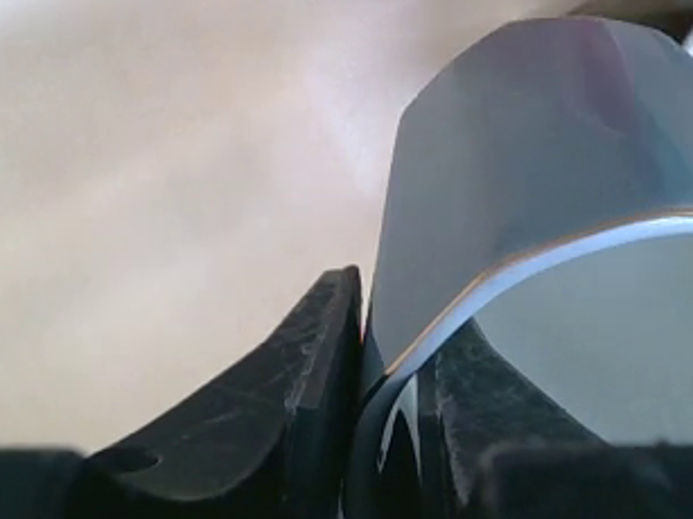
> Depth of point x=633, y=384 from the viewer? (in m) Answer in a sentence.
Point x=633, y=384 sits about 0.159 m away.
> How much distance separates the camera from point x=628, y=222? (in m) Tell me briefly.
Approximately 0.092 m.
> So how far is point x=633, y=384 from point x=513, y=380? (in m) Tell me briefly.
Straight line: 0.073 m.
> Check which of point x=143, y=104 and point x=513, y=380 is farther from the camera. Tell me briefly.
Point x=143, y=104.
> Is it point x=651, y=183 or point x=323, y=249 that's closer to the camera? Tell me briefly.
Point x=651, y=183, by the look of it.
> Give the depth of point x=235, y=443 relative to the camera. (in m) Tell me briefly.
About 0.081 m from the camera.
